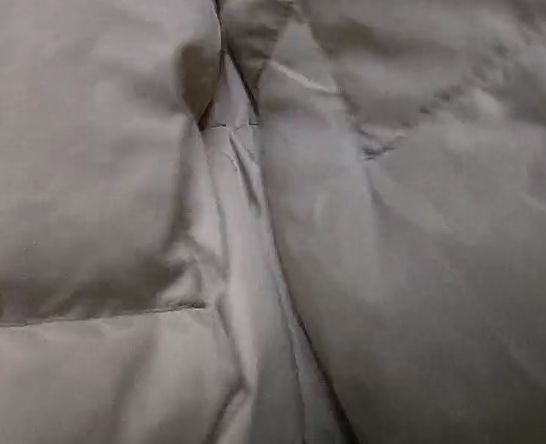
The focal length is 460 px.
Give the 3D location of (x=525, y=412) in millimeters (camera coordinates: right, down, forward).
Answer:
(47, 33, 69)

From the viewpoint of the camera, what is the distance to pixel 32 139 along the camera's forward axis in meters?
0.10

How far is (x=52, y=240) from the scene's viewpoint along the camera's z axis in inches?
3.66

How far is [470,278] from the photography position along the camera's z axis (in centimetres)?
8.3

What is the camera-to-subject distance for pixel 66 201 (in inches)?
3.85

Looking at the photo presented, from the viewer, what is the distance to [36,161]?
9.6 centimetres

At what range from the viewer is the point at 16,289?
0.09 metres

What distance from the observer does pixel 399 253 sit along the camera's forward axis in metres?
0.10

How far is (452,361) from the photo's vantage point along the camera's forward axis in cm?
8.4

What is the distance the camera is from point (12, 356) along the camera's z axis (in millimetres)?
78
